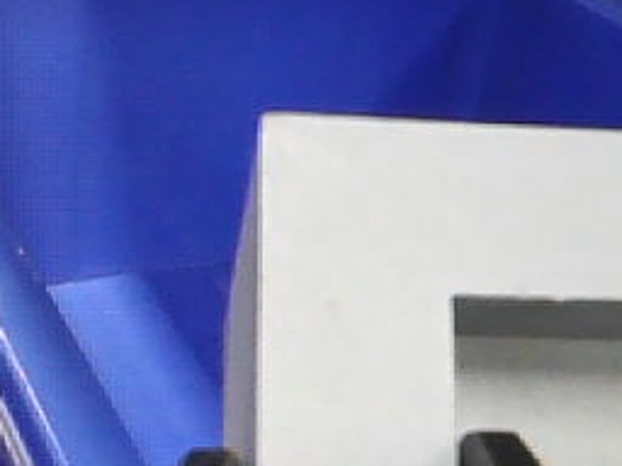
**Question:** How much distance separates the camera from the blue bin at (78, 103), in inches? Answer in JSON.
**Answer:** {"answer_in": 21.2}

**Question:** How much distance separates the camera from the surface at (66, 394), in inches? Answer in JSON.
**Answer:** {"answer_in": 10.6}

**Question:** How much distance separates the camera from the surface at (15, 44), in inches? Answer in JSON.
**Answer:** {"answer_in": 20.1}

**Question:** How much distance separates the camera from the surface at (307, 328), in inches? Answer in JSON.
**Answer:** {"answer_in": 4.7}

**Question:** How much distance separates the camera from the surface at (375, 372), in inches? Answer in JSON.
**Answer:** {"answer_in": 4.7}

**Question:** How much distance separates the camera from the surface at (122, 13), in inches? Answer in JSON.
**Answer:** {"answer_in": 20.7}

